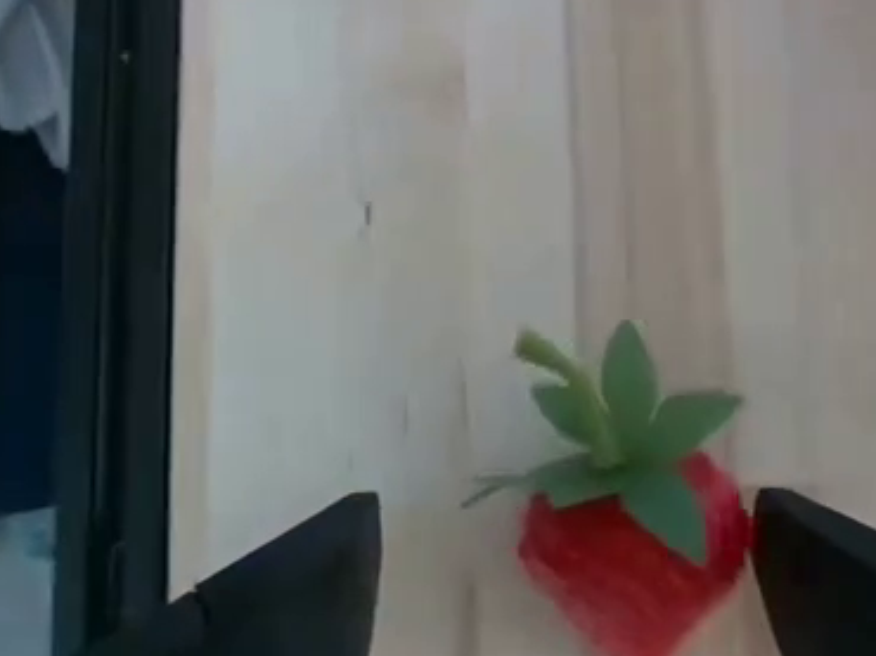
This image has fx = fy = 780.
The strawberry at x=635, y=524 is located 1.1 centimetres from the end effector's fingertips.
